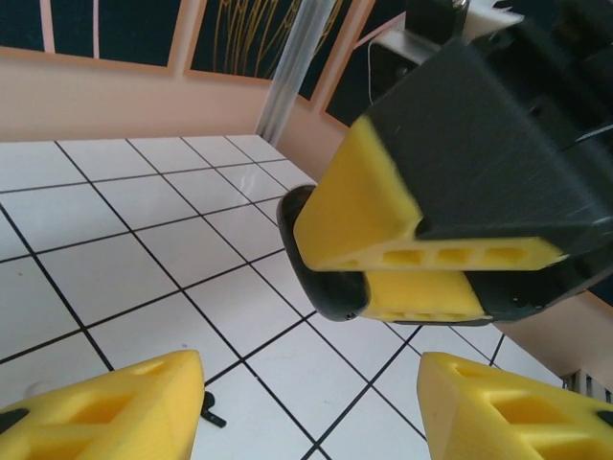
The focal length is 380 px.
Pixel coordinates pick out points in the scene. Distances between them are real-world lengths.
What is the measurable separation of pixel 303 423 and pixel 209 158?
45.7 cm

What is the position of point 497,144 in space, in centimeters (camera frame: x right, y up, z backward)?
(4.2, 1.9, -8.2)

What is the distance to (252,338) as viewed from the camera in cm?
38.6

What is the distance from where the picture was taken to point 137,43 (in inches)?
20.59

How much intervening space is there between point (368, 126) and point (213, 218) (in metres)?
0.448

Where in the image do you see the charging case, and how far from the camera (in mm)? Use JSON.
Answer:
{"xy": [322, 287], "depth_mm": 118}

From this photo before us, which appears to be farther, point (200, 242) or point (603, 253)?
point (200, 242)

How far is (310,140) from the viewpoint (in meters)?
0.801

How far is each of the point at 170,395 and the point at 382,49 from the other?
0.156 metres

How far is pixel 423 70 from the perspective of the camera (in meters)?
0.093

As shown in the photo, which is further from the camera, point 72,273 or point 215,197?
point 215,197

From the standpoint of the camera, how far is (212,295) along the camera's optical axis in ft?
1.340

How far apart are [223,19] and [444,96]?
618 mm

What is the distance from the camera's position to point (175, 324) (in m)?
0.362

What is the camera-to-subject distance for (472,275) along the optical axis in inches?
5.90

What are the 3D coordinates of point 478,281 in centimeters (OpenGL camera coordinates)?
(6.9, -1.9, -14.9)

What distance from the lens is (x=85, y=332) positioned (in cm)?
32.0

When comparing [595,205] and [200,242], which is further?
[200,242]
